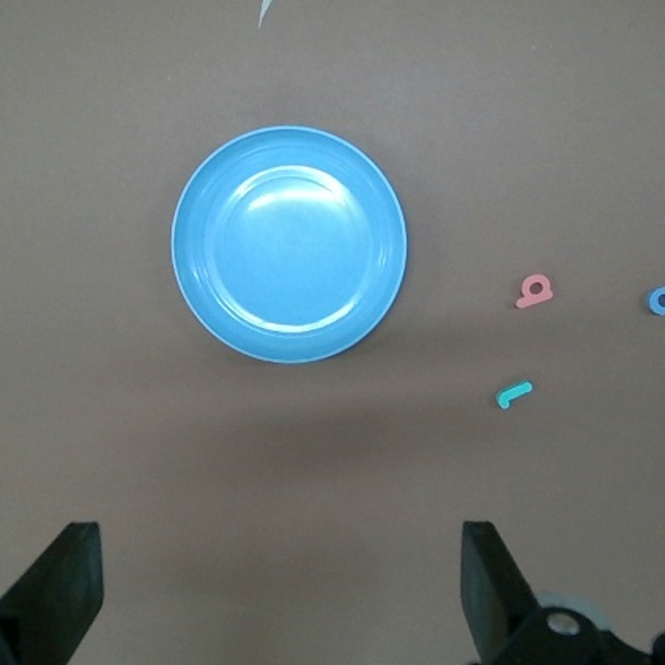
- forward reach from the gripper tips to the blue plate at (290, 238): 0.374 m
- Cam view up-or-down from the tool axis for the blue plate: up
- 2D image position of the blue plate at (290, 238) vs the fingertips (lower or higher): higher
